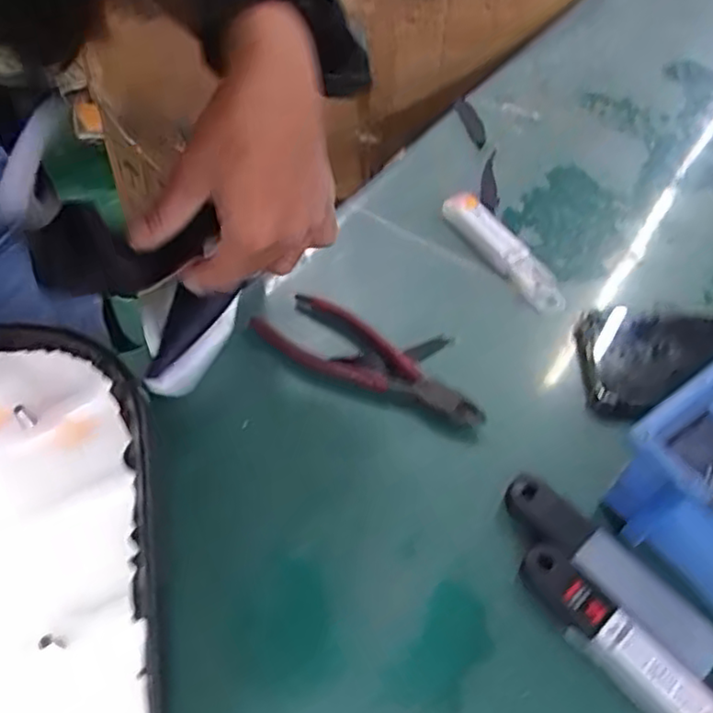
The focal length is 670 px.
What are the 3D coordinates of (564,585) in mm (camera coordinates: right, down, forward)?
(109, 120, 351)

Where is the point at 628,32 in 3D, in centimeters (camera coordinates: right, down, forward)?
(33.0, -39.4, 81.4)

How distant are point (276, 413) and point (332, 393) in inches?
1.49

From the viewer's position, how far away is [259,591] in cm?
35.7

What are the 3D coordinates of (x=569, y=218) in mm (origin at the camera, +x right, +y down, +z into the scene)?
(174, -113, 547)

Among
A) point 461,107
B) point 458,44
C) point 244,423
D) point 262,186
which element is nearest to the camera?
point 262,186

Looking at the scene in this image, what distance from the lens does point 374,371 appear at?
0.436 metres

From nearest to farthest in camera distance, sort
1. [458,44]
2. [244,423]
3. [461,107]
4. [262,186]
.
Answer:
[262,186]
[244,423]
[461,107]
[458,44]

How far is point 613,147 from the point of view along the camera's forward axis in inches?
24.17

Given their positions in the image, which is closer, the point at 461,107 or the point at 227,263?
the point at 227,263

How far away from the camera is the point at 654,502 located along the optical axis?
34.4 centimetres

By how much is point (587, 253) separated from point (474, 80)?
0.967ft

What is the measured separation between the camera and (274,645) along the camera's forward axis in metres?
0.343

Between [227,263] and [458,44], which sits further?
[458,44]

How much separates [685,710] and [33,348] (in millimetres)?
384

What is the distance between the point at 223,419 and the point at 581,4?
69.1cm

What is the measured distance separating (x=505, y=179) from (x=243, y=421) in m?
0.324

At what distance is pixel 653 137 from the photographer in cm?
63.6

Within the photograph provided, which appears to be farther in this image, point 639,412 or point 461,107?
point 461,107

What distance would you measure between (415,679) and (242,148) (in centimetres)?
27.5

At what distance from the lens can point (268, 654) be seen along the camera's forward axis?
342 millimetres

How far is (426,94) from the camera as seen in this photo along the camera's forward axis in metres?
0.733

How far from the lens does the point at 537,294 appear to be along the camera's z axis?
19.11 inches
